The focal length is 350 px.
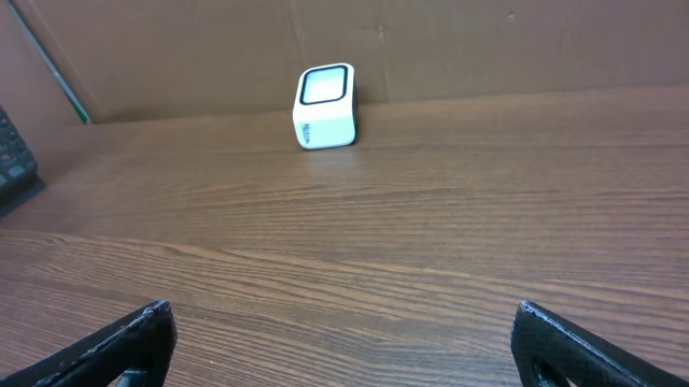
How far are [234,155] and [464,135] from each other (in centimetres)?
36.5

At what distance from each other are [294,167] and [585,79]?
45.4cm

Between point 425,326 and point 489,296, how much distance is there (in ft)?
0.19

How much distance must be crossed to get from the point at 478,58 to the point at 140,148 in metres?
0.65

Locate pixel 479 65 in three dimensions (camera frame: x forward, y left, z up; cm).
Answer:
(55.3, -22.0, 20.2)

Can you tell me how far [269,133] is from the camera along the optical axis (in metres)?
0.63

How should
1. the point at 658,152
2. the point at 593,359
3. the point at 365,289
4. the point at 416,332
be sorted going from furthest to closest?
the point at 658,152
the point at 365,289
the point at 416,332
the point at 593,359

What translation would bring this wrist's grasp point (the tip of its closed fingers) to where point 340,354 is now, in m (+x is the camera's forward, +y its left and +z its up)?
(0.167, 0.000, -0.088)

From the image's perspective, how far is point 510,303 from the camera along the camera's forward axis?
0.877ft

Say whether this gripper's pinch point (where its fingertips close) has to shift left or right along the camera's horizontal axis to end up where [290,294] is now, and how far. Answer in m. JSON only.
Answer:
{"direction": "left", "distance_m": 0.047}

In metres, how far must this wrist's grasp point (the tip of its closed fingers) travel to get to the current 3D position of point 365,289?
0.22

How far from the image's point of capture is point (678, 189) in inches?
12.85

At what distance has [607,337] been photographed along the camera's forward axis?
234mm

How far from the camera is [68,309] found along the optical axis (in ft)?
1.18

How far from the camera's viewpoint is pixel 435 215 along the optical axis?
36.6cm

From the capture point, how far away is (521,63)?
0.53 meters

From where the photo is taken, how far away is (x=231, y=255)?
379mm

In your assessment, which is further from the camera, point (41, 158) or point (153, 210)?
point (41, 158)

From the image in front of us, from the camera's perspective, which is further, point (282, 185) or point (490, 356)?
point (282, 185)

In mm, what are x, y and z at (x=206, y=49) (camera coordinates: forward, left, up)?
(692, 270, 284)

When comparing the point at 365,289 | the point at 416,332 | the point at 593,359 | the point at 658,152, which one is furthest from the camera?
the point at 658,152

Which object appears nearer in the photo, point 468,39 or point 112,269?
point 112,269

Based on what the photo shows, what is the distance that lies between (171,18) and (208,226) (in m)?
0.48

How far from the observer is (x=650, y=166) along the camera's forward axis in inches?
14.22

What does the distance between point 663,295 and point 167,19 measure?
2.715 ft

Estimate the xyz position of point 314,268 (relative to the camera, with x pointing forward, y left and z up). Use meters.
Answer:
(0.340, 0.026, -0.074)

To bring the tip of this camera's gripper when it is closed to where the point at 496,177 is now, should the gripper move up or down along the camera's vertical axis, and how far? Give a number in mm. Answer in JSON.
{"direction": "up", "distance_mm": 51}
